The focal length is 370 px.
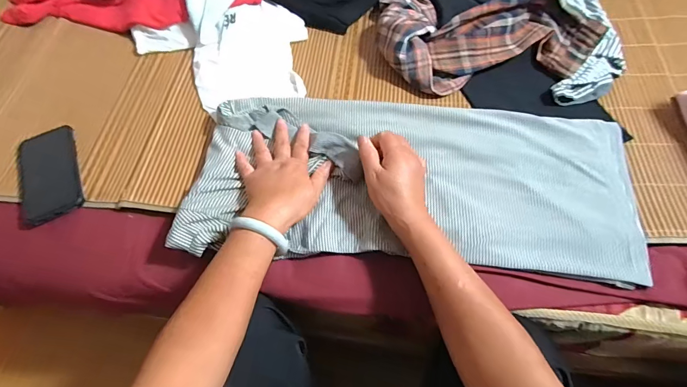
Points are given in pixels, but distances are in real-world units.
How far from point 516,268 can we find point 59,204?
61.2 cm

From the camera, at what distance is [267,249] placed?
16.53 inches

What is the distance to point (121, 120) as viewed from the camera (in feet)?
1.933

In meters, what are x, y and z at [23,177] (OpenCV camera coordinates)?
(-0.469, -0.023, 0.541)

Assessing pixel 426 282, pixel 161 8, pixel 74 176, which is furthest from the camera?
pixel 161 8

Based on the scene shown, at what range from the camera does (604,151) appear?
0.521 m

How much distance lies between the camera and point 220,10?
63.5 centimetres

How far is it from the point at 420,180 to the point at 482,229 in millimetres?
102

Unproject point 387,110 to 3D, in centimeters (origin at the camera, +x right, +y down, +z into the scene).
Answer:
(6.8, -12.8, 56.6)

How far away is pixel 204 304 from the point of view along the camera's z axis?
0.382m

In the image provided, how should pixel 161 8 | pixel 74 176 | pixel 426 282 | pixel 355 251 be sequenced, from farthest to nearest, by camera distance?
1. pixel 161 8
2. pixel 74 176
3. pixel 355 251
4. pixel 426 282

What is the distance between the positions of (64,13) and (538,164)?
0.881 meters

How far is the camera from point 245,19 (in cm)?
63.9

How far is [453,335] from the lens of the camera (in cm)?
37.7

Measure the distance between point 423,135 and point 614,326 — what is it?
0.335 metres

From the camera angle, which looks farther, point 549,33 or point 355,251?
point 549,33

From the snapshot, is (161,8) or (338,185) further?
(161,8)

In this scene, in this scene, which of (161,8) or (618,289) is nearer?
(618,289)

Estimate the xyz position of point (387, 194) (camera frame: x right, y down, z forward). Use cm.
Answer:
(5.3, 0.2, 43.8)

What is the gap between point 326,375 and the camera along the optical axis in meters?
0.555

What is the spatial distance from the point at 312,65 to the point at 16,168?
0.480 m

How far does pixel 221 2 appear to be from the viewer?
2.083 ft

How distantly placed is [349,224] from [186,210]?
0.210m
